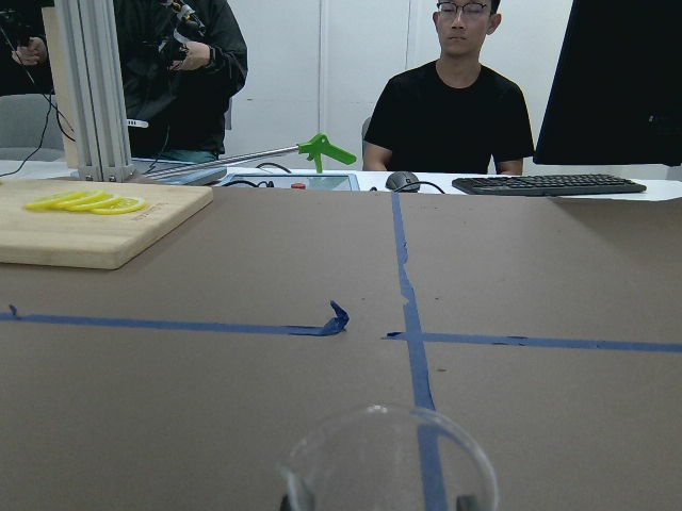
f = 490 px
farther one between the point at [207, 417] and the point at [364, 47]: The point at [364, 47].
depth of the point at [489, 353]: 30.0 centimeters.
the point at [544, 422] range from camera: 24.3 centimeters.
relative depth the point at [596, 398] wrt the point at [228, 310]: -8.4 centimeters.
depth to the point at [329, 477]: 20.7 centimeters.
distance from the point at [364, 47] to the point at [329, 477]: 245.5 centimeters.
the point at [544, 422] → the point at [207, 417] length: 16.5 centimeters.
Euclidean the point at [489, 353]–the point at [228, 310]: 17.6 centimeters.
